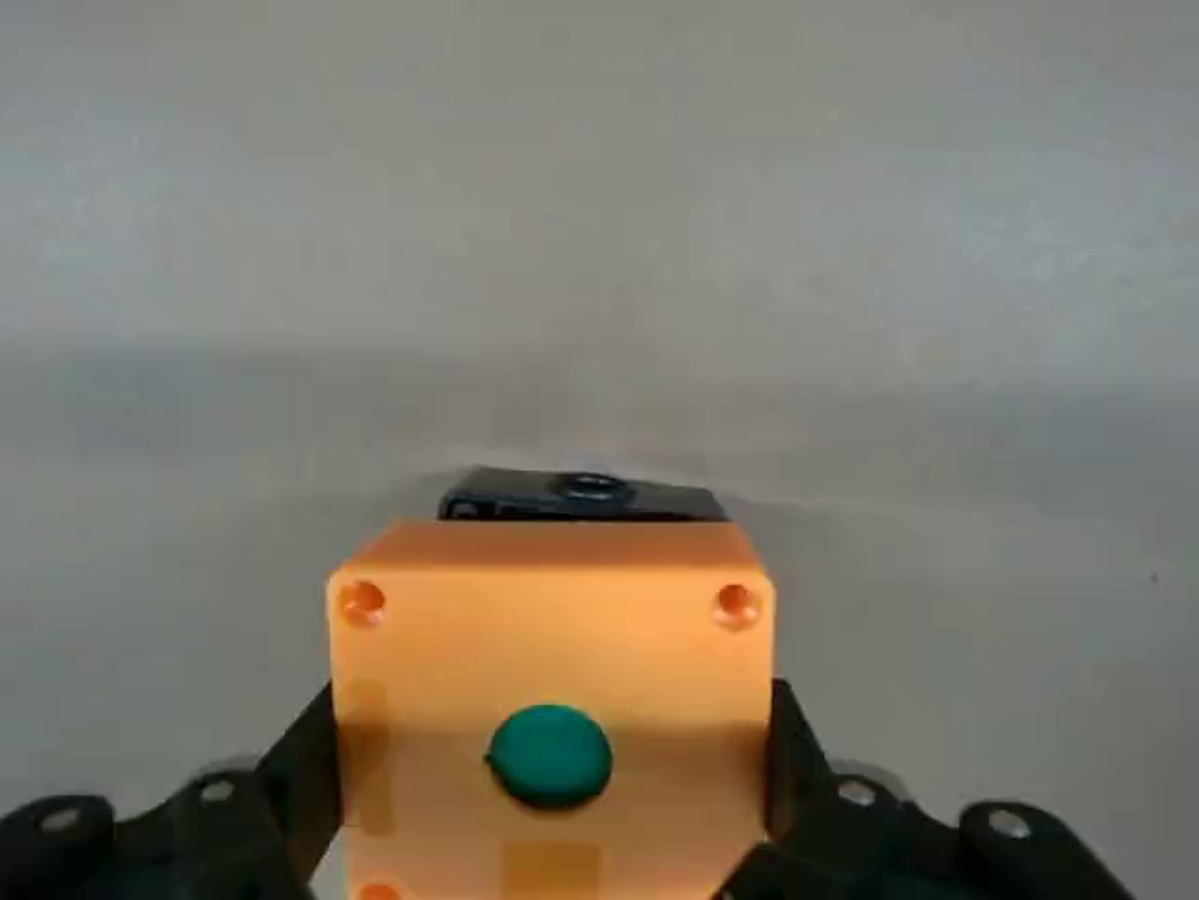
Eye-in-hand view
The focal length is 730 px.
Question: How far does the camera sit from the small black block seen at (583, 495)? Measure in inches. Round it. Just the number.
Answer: 7

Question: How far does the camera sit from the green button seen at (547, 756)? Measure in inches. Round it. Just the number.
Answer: 5

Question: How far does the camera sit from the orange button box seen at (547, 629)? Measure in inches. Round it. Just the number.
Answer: 5

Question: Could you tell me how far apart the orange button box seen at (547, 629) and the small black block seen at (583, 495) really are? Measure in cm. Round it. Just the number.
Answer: 6

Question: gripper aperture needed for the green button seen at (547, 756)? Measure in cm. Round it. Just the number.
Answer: 2

